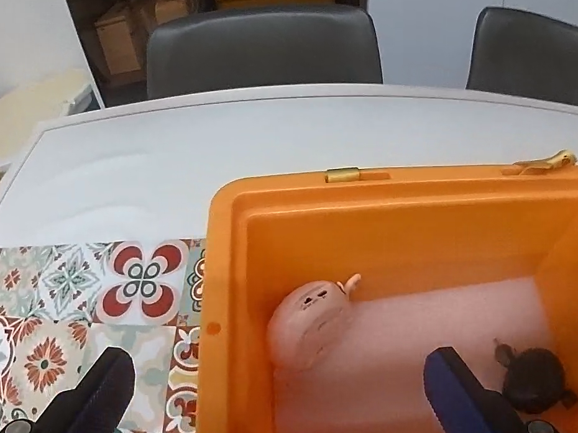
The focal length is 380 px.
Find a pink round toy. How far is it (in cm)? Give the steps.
Location: (312, 319)
Endpoints: (276, 366), (338, 283)
Apparent span = √((338 - 276)² + (366 - 283)²) = 104 px
Real span ≈ 7.1 cm
Distance = focal length × real span / apparent span = 380 × 7.1 / 104 = 25.9 cm
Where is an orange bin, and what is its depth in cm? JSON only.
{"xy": [440, 226], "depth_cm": 24.3}
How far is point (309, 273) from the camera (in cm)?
27.1
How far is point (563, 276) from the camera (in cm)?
25.9
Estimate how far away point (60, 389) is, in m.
0.298
